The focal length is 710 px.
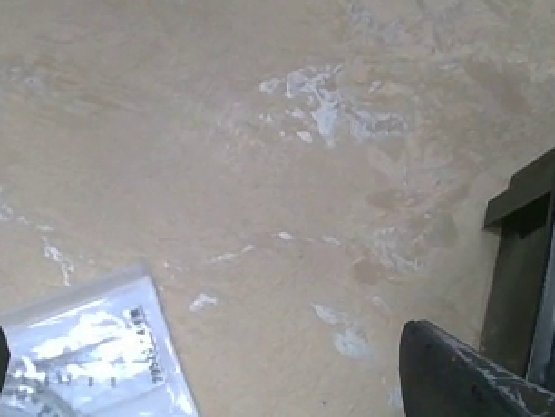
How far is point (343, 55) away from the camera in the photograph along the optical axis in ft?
1.235

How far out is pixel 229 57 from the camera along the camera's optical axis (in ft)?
1.213

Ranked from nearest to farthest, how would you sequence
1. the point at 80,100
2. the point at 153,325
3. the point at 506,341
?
the point at 506,341
the point at 153,325
the point at 80,100

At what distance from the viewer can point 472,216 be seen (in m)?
0.362

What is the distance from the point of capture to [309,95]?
0.369 metres

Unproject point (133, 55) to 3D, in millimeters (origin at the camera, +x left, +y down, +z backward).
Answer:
(75, -80, -365)

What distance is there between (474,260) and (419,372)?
23.3cm

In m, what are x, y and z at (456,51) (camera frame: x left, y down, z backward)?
(-0.095, -0.084, -0.383)

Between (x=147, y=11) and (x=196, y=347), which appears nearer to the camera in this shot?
(x=196, y=347)

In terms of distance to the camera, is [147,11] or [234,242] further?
[147,11]

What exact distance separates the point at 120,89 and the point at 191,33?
0.158 feet

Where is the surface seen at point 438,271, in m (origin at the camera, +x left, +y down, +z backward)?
(-0.079, 0.031, -0.353)

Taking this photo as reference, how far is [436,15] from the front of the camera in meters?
0.388

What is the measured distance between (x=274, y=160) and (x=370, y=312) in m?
0.089

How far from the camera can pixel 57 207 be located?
34.1 centimetres

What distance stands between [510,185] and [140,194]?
7.08 inches

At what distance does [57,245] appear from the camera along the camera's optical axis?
337mm

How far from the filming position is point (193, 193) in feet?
1.148

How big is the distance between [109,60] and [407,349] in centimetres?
26.7

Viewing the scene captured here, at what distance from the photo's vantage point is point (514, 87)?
15.02 inches

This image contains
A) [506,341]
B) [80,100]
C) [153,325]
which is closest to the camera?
[506,341]

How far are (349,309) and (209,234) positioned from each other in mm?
77

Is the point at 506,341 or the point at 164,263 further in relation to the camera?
the point at 164,263
